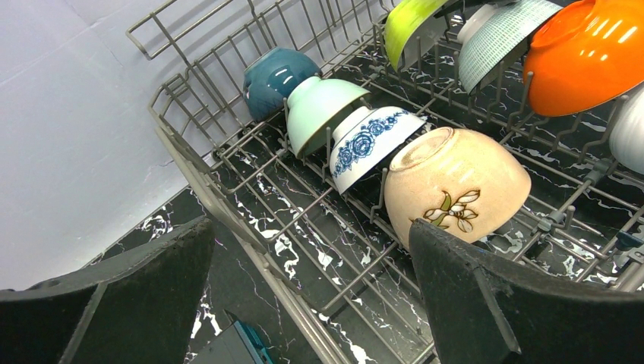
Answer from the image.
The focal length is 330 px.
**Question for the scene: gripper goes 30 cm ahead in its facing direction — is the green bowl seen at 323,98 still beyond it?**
no

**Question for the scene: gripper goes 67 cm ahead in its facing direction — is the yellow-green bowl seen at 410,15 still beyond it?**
no

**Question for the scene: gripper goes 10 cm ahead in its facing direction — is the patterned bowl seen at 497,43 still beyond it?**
yes

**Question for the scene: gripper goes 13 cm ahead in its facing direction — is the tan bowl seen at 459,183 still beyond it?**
no

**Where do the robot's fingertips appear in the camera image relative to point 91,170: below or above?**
below

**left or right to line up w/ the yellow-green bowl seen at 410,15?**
right

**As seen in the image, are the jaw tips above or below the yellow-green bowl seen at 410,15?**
below

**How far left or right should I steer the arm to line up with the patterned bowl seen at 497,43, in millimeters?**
175 mm right

